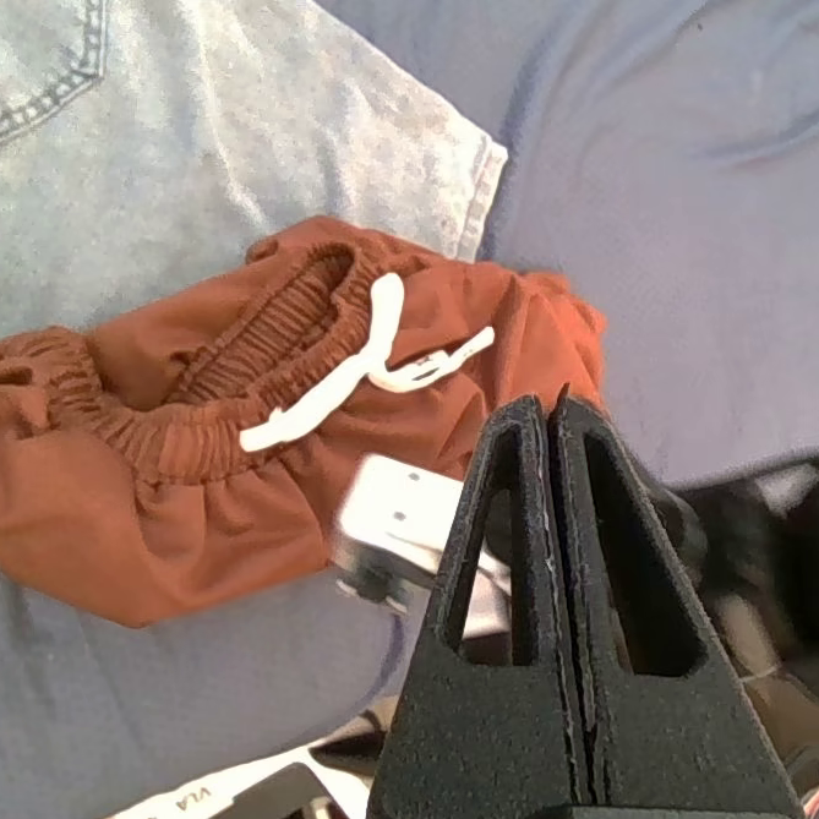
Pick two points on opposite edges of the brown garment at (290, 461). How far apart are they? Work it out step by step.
Physical size ≈ 16.4 cm
Edges: (228, 274), (325, 564)
Size in the image = sqrt((325 - 228)^2 + (564 - 274)^2) = 306 px
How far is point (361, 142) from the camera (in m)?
0.504
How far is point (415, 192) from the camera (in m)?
0.526
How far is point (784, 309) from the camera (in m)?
0.807
